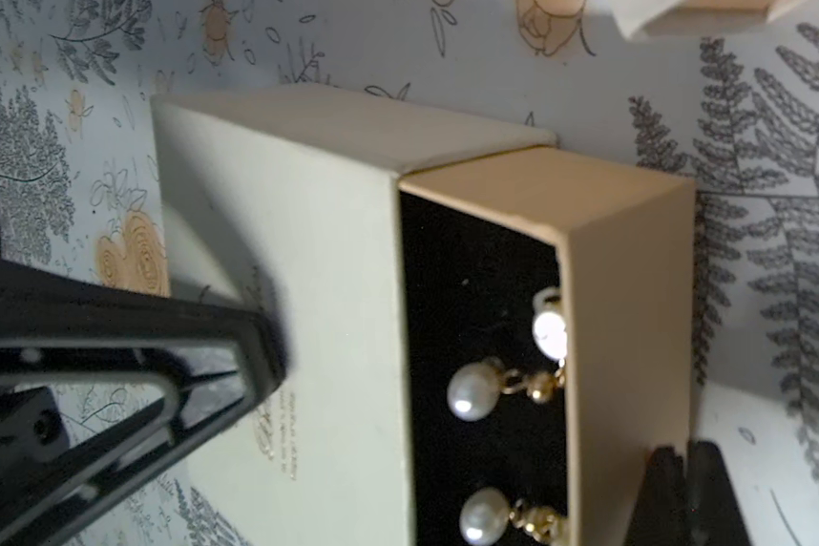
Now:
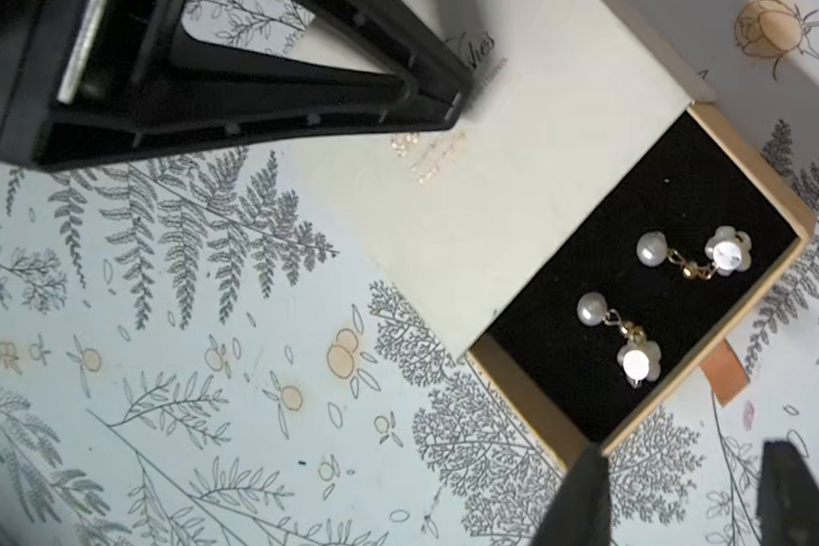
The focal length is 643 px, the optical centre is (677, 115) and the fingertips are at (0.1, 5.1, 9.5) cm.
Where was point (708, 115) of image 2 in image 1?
[458, 174]
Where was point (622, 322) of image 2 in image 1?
[528, 514]
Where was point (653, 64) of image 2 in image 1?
[353, 166]
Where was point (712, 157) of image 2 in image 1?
[459, 223]
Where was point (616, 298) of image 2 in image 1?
[512, 480]
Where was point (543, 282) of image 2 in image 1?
[436, 517]
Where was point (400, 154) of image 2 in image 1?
[268, 452]
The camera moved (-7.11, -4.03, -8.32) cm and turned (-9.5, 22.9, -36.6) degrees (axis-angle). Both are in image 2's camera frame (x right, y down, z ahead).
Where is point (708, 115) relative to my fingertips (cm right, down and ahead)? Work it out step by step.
Match in image 1: (458, 174)
Lens distortion: small
Without the rotation = (458, 174) rotated by (9.5, -22.9, 36.6) degrees = (165, -205)
Shift in x = 165 - 708 = -543 px
Pixels from centre = 165 - 677 = -512 px
Depth = (focal length · move right - pixels from centre · move ahead) / shift = (643 · (-7.11) - (-512) · (-8.32)) / (-543) = (-4571.73 - 4259.84) / (-543) = -8831.57 / (-543) = 16.3 cm
Right of the camera = (x - centre x) · depth / focal length = (708 - 677) · 16.3 / 643 = 0.8 cm
Down from the camera = (y - centre y) · depth / focal length = (115 - 115) · 16.3 / 643 = 0.0 cm
From the fingertips = (right, down, depth) - fingertips = (0.8, 0.0, 16.3) - (0.1, 5.1, 9.5) = (0.7, -5.1, 6.8) cm
Between the fingers? no
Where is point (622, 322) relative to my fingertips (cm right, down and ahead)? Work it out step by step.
Match in image 1: (528, 514)
Lens distortion: small
Without the rotation = (528, 514) rotated by (9.5, -22.9, 36.6) degrees = (15, 188)
Shift in x = 15 - 622 = -607 px
Pixels from centre = 15 - 677 = -662 px
Depth = (focal length · move right - pixels from centre · move ahead) / shift = (643 · (-7.11) - (-662) · (-8.32)) / (-607) = (-4571.73 - 5507.84) / (-607) = -10079.57 / (-607) = 16.6 cm
Right of the camera ≈ -1.4 cm
Down from the camera ≈ 5.0 cm
From the fingertips = (right, down, depth) - fingertips = (-1.4, 5.0, 16.6) - (0.1, 5.1, 9.5) = (-1.5, -0.1, 7.1) cm
Between the fingers? no
